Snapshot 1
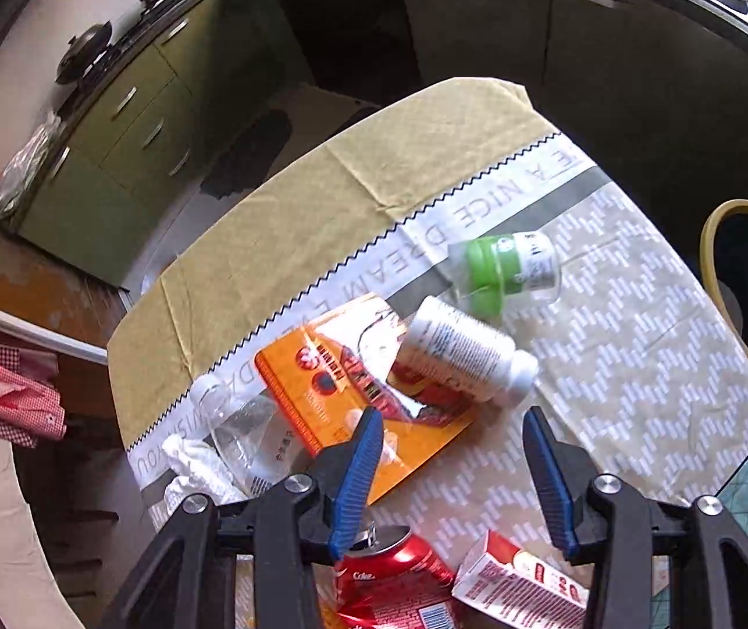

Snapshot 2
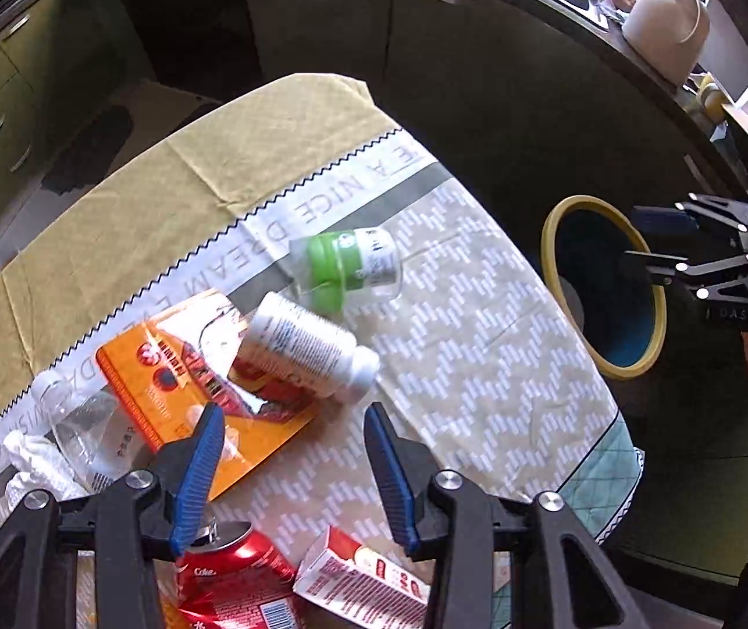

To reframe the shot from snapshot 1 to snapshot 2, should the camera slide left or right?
Right
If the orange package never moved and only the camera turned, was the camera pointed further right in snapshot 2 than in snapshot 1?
Yes
